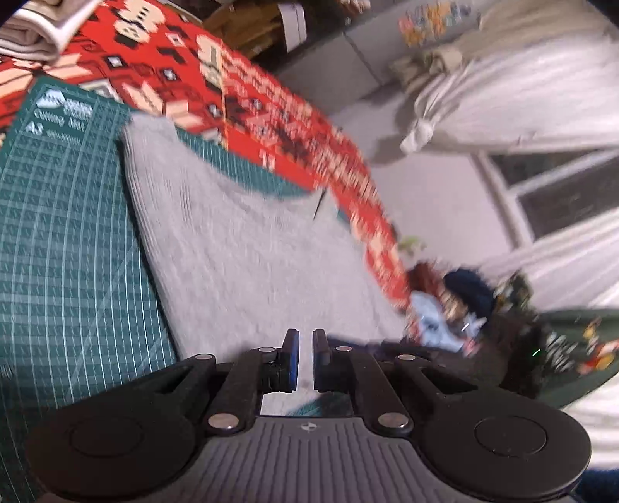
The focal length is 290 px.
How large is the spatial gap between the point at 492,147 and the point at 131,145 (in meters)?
1.621

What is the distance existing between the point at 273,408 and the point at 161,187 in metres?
0.178

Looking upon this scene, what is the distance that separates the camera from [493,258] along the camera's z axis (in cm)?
117.0

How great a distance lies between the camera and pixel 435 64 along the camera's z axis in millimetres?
1240

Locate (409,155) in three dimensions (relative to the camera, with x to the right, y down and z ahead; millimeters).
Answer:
(601, -689, 1563)

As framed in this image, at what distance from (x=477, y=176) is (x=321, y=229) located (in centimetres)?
138.6

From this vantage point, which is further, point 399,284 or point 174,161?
point 399,284

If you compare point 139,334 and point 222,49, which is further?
point 222,49

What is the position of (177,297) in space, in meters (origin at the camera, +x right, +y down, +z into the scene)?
(-0.081, 0.017, 0.164)

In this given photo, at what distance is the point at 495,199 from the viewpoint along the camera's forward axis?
1.239 m

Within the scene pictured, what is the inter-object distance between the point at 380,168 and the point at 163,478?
72.32 inches

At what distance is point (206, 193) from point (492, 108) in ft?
5.496

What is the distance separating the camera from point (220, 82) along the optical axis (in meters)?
0.310

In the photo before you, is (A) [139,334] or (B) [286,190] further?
(B) [286,190]

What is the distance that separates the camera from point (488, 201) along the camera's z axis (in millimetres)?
1264

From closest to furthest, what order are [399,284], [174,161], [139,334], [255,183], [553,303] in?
[139,334] < [174,161] < [255,183] < [399,284] < [553,303]

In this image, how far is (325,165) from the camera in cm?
49.3

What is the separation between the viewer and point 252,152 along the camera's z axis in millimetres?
317

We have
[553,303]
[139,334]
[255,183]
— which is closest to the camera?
[139,334]

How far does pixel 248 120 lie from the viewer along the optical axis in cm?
33.5

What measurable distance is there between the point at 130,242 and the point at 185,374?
11.9cm

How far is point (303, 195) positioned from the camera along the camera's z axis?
37.9cm

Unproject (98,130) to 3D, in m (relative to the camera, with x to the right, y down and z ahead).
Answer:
(-0.153, -0.101, 0.149)
